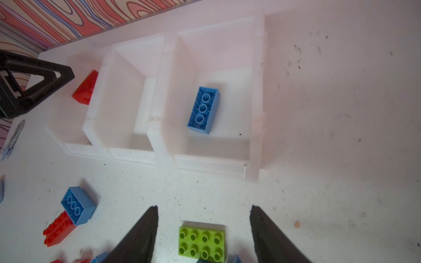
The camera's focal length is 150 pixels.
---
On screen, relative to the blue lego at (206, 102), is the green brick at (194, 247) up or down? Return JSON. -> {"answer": "down"}
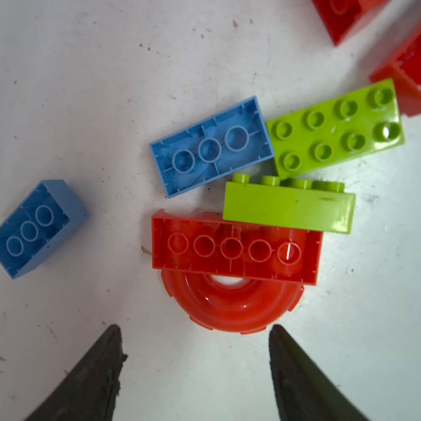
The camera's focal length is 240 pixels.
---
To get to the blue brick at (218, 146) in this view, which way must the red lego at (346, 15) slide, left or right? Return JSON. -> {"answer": "left"}
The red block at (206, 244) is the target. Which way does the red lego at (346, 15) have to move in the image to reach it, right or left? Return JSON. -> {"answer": "left"}
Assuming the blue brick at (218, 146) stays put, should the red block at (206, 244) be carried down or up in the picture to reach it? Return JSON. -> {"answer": "up"}
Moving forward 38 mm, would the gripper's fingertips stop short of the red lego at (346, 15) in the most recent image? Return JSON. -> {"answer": true}
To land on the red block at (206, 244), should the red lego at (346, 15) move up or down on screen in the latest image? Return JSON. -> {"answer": "down"}
